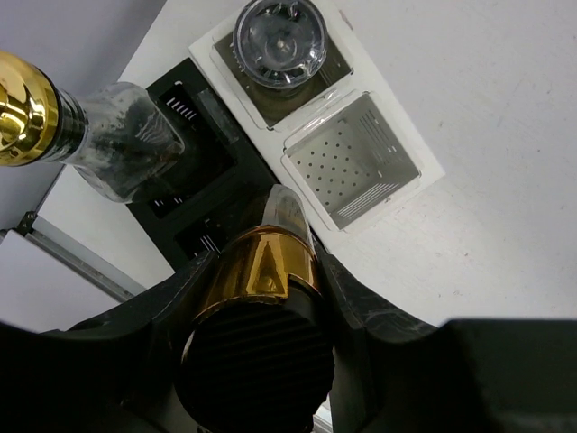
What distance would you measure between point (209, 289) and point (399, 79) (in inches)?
14.16

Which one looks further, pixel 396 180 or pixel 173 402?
pixel 396 180

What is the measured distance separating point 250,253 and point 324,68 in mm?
192

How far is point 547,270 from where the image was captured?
400mm

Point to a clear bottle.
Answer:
(270, 244)

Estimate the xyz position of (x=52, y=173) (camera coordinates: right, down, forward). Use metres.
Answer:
(-0.284, -0.057, 0.435)

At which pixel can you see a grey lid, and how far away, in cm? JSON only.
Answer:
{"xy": [279, 34], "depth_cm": 23.1}

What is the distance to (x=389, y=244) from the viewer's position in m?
0.40

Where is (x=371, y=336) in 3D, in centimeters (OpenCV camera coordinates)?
(1.6, 2.0, 6.2)

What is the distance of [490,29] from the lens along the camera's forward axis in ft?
1.23

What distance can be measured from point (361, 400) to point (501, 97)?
16.60 inches

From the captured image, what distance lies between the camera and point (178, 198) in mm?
274

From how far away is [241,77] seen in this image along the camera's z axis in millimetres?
260

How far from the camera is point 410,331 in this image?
0.225ft

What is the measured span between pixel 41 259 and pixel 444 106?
493 mm

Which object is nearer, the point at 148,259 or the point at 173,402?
the point at 173,402

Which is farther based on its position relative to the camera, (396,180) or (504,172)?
(504,172)

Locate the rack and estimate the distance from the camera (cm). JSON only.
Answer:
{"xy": [203, 158], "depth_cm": 26.9}

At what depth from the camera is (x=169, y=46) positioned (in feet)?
1.27

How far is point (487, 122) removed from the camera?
38.5 cm
